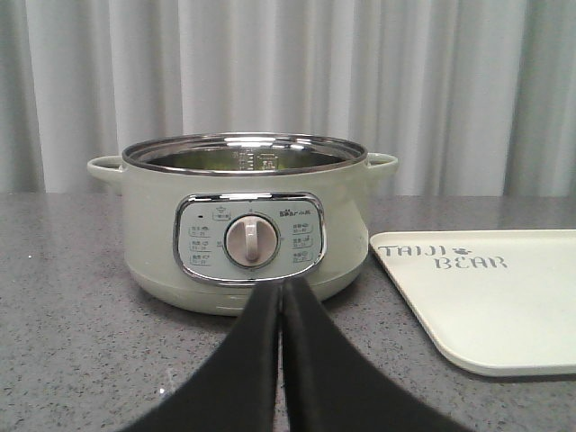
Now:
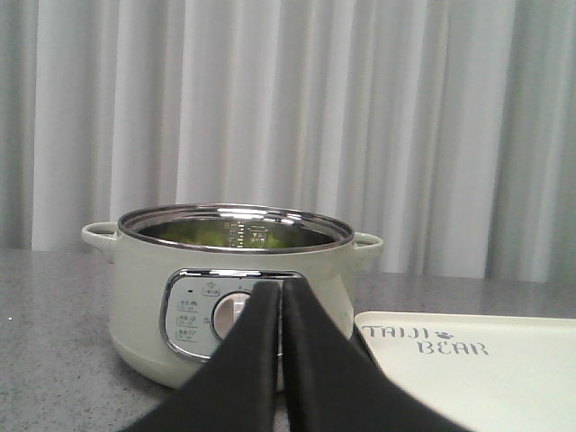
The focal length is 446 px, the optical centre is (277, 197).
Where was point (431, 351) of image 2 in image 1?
[448, 266]
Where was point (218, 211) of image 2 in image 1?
[225, 140]
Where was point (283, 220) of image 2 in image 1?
[292, 145]
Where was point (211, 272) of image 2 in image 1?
[220, 196]
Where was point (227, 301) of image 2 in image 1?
[238, 225]
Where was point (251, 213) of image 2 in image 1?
[259, 141]
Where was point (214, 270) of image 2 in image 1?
[223, 194]
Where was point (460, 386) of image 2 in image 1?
[478, 298]
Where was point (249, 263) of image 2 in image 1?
[259, 185]
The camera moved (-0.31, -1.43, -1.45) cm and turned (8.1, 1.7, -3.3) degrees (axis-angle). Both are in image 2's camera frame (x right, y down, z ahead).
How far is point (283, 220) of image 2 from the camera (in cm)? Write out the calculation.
Same point in image 1: (292, 145)
Lens distortion: small
Corrected for the turn = (292, 145) rotated by (-8.1, -1.7, 3.3) degrees = (280, 209)
Disparity in y = 209 - 220 = -11 px
Pixels from centre = 209 - 197 = 12 px
Depth = (focal length * move down - pixels from centre * move ahead) / disparity = (446 * (-1.43) - 12 * (-1.45)) / (-11) = (-637.78 - (-17.4)) / (-11) = -620.38 / (-11) = 56.4 cm
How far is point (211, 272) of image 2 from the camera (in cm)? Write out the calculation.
Same point in image 1: (220, 196)
Lens distortion: small
Corrected for the turn = (220, 196) rotated by (-8.1, -1.7, 3.3) degrees = (204, 256)
Disparity in y = 256 - 272 = -16 px
Pixels from centre = 256 - 197 = 59 px
Depth = (focal length * move down - pixels from centre * move ahead) / disparity = (446 * (-1.43) - 59 * (-1.45)) / (-16) = (-637.78 - (-85.55)) / (-16) = -552.23 / (-16) = 34.5 cm
